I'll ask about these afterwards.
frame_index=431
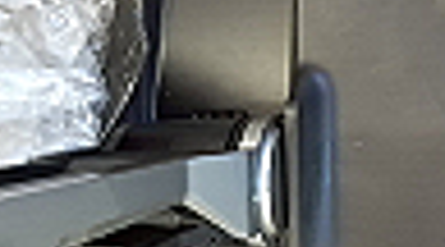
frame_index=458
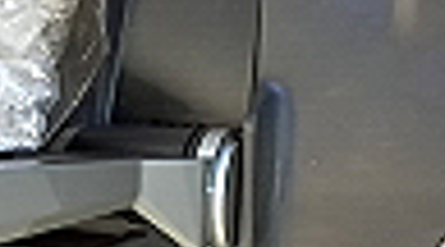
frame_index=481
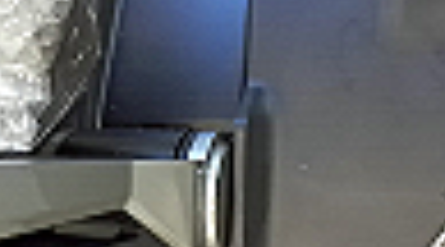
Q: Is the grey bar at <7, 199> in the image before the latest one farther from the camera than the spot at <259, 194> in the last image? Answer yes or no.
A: No.
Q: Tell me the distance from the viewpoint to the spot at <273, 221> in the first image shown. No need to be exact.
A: 36 cm.
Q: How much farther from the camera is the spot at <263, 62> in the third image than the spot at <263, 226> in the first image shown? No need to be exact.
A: 6 cm.
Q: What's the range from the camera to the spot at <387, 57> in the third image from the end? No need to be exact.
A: 39 cm.
